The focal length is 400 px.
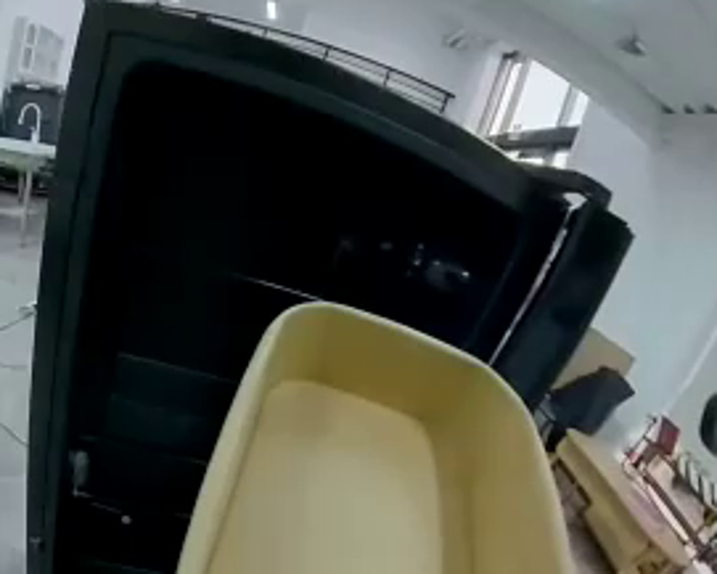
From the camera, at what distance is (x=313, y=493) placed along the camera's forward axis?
0.14 metres

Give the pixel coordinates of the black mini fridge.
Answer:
(218, 292)

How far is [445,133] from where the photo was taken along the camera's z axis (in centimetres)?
30.7

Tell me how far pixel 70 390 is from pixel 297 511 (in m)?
0.23

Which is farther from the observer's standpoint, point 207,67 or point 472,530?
point 207,67

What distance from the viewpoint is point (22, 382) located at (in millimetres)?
1152

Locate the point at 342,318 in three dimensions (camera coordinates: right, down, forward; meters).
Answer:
(-0.006, 0.013, 0.176)

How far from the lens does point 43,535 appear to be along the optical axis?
10.76 inches

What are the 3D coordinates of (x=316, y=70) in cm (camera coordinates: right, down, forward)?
(-1.8, -13.9, 26.3)

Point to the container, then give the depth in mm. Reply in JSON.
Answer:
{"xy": [403, 503], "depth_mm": 163}

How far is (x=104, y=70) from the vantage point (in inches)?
8.37

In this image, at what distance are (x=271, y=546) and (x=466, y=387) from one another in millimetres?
112

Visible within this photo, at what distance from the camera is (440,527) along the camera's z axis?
0.16 m

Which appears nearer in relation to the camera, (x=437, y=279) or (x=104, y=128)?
(x=104, y=128)

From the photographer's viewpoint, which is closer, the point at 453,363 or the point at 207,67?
the point at 453,363

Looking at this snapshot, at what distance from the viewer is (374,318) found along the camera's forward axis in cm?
18.1

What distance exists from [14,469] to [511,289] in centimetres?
129.7

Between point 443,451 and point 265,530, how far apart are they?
93 mm

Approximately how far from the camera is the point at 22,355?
1.30 meters
